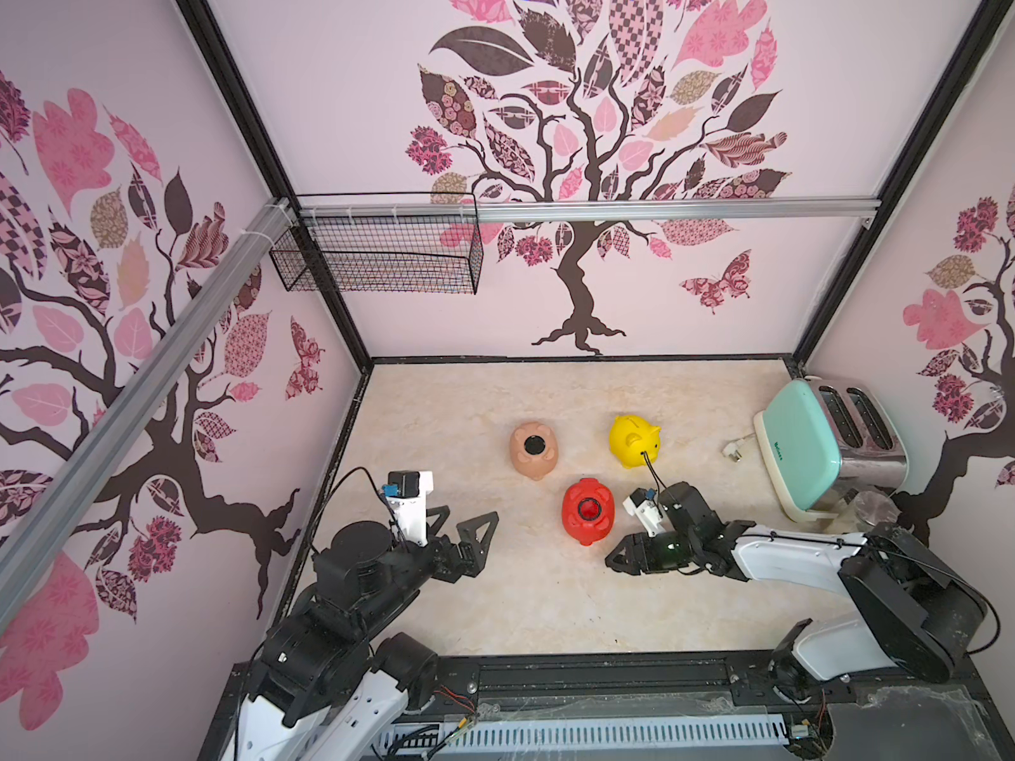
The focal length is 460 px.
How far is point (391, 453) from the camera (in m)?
1.05
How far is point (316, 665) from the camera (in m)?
0.43
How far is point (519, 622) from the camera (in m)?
0.82
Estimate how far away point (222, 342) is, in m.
0.76
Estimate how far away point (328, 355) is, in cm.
109.3
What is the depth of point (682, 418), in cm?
111.4
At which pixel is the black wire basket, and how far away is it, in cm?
(331, 257), 122.7 cm
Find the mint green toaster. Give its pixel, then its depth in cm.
(825, 443), 85.1 cm
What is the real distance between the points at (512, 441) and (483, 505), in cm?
14.9
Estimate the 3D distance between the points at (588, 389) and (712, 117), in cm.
62.9
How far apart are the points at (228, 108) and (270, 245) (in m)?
0.22
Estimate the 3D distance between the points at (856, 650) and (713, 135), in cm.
85.5
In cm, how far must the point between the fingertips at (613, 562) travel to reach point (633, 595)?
7.2
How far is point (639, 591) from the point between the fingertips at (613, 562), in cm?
7.5
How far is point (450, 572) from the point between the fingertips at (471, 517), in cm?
10.8
